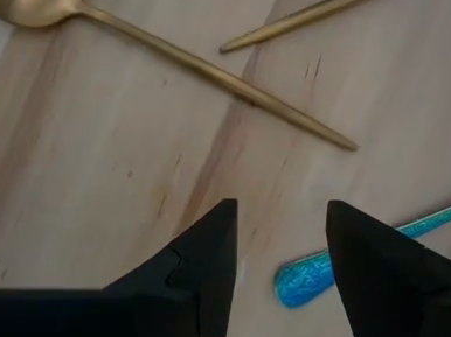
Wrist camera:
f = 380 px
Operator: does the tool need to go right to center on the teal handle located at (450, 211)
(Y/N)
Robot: Y
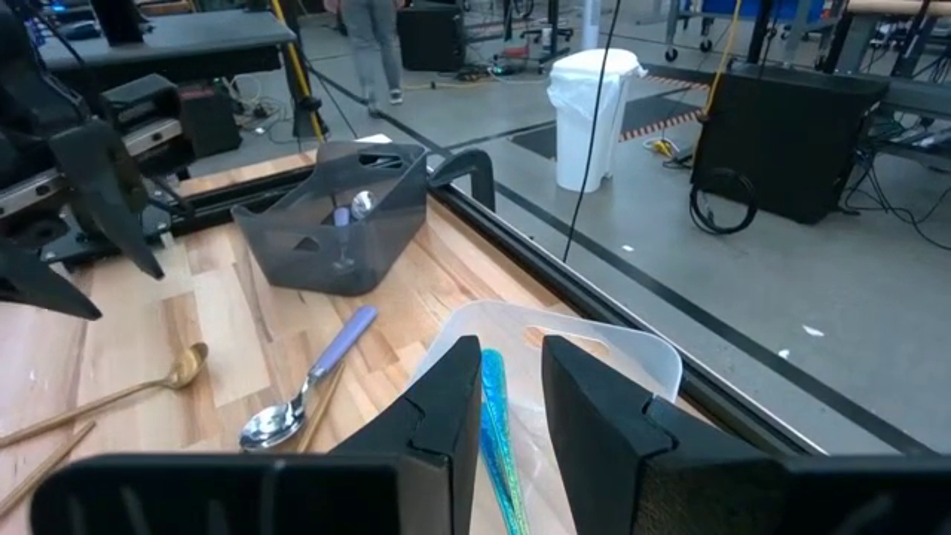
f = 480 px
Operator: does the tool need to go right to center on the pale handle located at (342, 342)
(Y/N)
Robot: N
